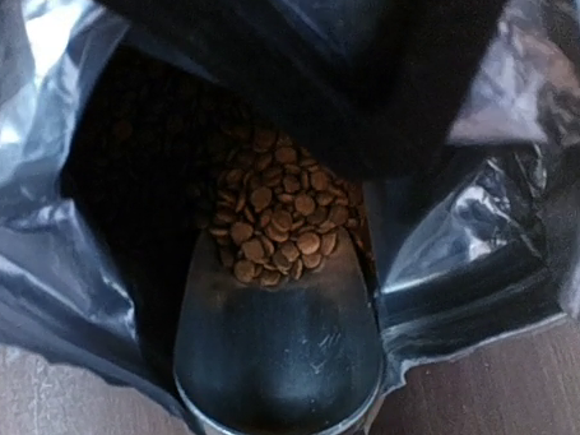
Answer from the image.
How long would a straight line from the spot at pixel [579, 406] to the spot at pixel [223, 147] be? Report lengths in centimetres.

22.3

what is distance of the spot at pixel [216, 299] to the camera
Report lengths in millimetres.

114

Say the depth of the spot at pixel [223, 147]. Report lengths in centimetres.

13.3

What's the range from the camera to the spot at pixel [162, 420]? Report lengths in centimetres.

15.7

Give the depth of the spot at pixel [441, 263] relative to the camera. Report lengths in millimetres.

100

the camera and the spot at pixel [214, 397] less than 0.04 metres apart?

Nope.

